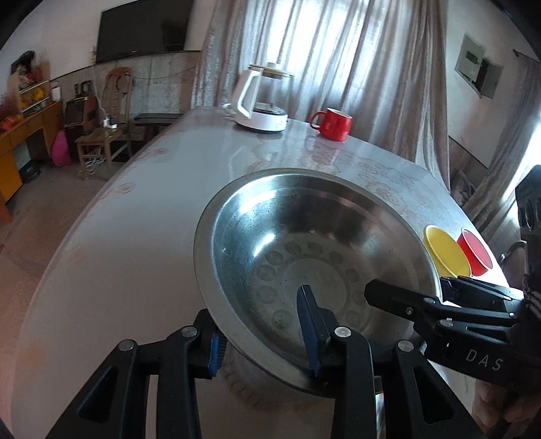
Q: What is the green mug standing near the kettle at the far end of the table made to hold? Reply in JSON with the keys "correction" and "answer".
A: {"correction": "The mug near the kettle is red, not green.", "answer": "drinks"}
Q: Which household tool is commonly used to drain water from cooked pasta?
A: A colander.
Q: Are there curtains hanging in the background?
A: Yes, there are.
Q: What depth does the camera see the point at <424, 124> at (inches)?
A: 52.1 in
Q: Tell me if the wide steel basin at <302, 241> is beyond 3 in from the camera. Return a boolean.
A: True
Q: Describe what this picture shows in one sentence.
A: A black robotic gripper is at a shiny metal bowl above a pale table, with a kettle, cups and curtains in the background.
